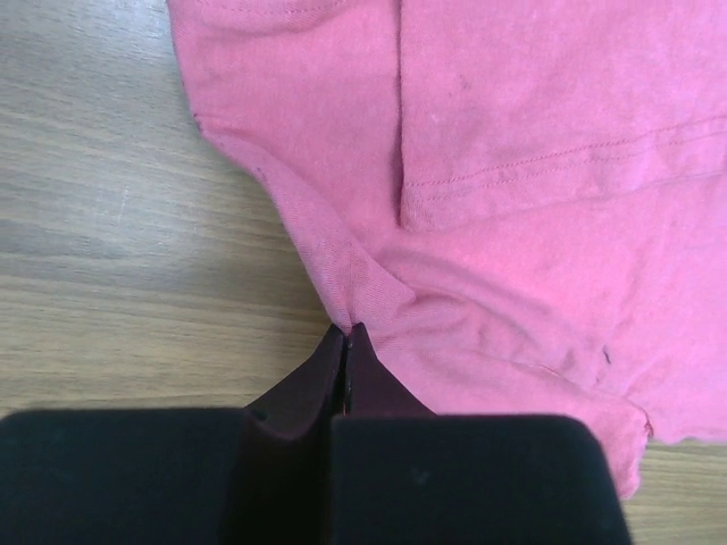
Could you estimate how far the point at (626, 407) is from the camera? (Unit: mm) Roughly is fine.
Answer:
231 millimetres.
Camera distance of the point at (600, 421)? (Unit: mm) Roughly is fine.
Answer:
227 millimetres.
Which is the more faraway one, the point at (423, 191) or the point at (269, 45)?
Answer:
The point at (423, 191).
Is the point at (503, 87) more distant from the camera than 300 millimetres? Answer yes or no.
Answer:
No.
